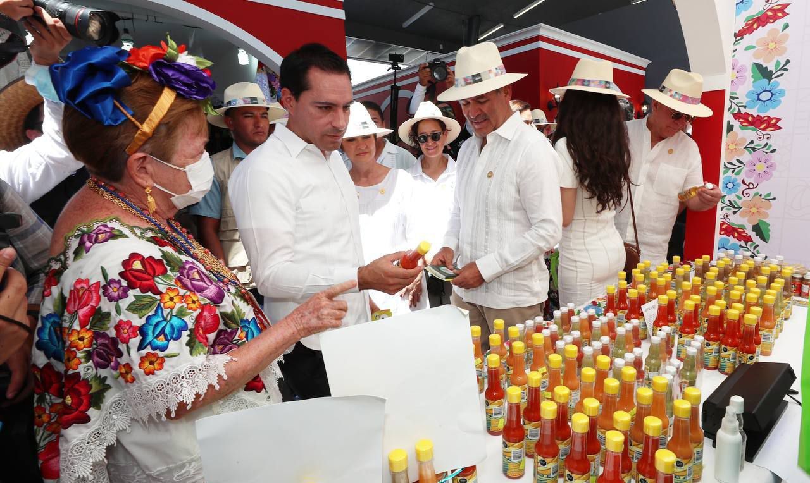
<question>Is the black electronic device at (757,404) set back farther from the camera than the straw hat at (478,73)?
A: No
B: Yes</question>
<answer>A</answer>
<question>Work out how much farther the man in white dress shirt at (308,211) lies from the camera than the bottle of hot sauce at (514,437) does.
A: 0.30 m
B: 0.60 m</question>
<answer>B</answer>
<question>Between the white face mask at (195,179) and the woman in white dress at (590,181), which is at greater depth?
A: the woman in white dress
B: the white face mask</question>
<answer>A</answer>
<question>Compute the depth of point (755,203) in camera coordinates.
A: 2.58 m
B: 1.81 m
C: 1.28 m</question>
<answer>A</answer>
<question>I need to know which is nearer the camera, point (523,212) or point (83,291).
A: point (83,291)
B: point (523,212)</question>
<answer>A</answer>
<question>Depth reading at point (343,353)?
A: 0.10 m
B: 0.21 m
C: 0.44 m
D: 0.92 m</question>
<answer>D</answer>
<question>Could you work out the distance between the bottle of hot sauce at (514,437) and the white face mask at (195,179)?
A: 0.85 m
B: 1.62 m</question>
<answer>A</answer>
